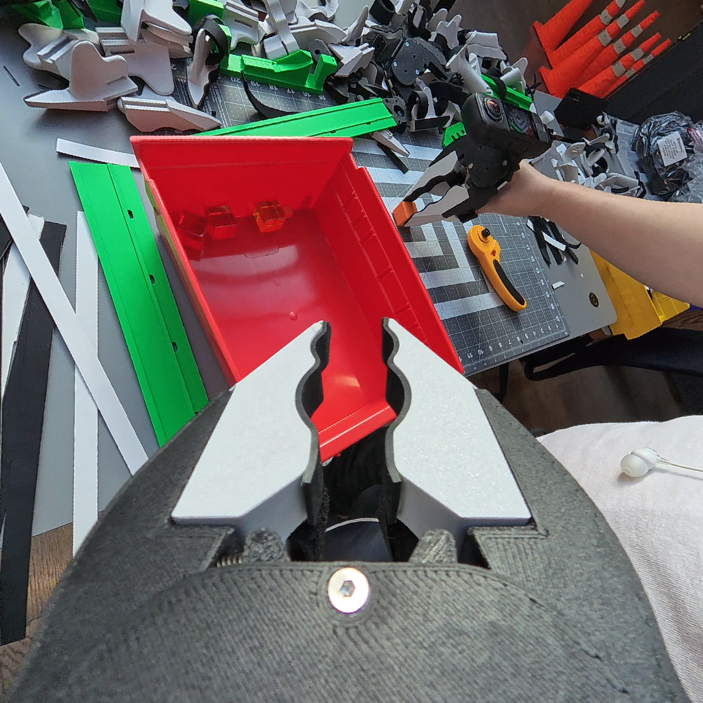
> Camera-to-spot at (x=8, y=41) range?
334 millimetres
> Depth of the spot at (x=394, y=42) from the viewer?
595 millimetres
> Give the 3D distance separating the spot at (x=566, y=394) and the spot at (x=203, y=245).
2172 millimetres
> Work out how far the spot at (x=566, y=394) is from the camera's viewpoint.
1963 millimetres
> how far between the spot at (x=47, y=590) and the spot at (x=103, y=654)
1102 millimetres
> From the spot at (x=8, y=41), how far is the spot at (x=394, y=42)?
539 millimetres
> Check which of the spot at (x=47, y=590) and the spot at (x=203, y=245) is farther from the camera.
The spot at (x=47, y=590)
